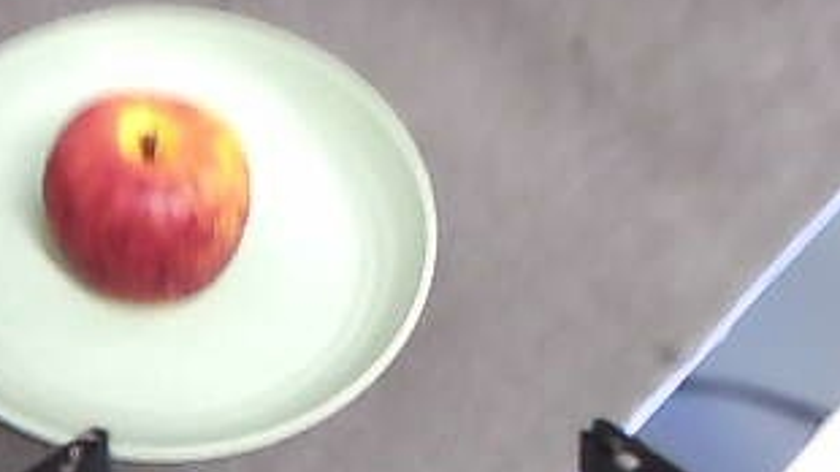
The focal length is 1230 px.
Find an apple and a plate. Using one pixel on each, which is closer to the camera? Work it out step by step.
Apple: at (144, 191), depth ≈ 40.7 cm
Plate: at (304, 302), depth ≈ 45.8 cm
Comparison: 40.7 < 45.8
Closer: apple
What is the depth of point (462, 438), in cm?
44.3
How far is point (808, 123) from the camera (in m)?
0.557
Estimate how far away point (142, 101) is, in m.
0.432
